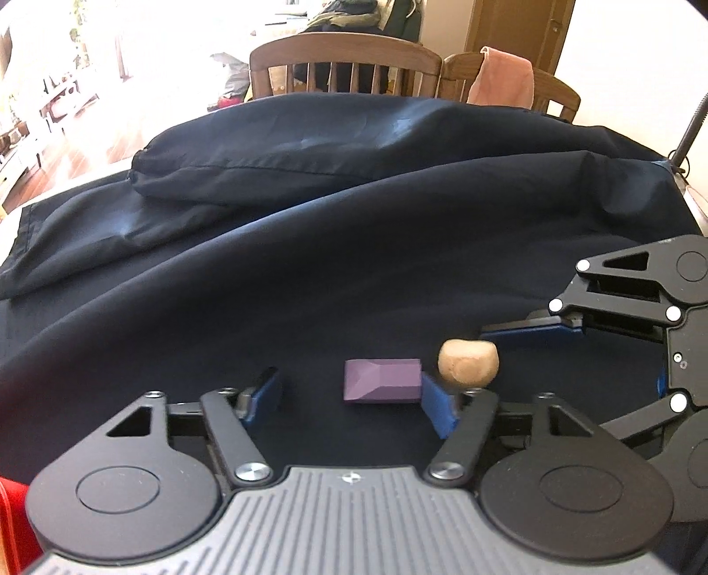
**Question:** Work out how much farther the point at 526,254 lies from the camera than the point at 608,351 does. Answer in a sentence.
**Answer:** In this image, the point at 526,254 is behind the point at 608,351 by roughly 4.5 centimeters.

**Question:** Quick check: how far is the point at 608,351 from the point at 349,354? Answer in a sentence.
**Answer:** The straight-line distance between the point at 608,351 and the point at 349,354 is 17.3 centimeters.

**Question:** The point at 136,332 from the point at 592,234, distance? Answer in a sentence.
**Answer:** The vector from the point at 136,332 to the point at 592,234 has a length of 34.1 centimeters.

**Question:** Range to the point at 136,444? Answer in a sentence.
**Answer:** The distance between the camera and the point at 136,444 comes out to 6.0 centimeters.

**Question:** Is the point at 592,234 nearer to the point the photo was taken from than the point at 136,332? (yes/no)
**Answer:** No

